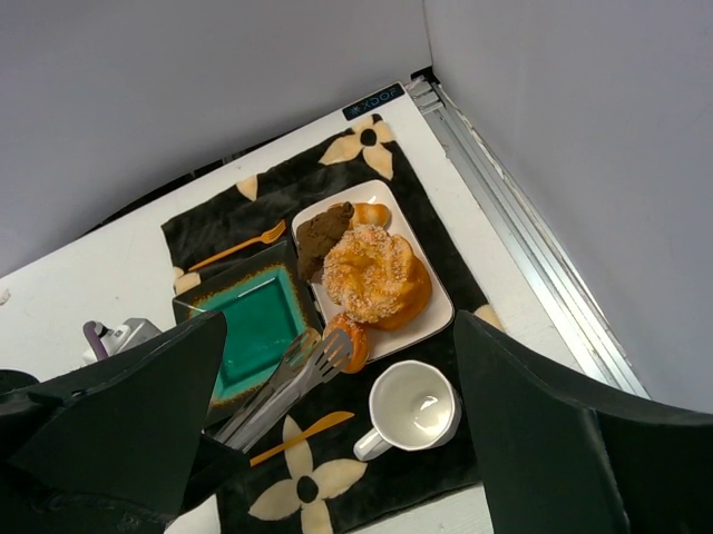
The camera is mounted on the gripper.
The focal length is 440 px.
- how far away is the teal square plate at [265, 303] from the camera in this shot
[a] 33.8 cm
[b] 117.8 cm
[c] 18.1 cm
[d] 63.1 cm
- d
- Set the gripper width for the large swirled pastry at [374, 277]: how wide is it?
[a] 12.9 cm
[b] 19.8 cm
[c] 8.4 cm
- a
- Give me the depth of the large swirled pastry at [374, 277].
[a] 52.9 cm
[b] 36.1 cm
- a
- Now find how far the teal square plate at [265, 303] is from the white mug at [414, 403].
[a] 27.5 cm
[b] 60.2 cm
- a
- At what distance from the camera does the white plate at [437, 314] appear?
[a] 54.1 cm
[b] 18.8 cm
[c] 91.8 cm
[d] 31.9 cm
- a
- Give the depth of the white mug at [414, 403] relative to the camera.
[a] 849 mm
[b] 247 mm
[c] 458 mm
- c
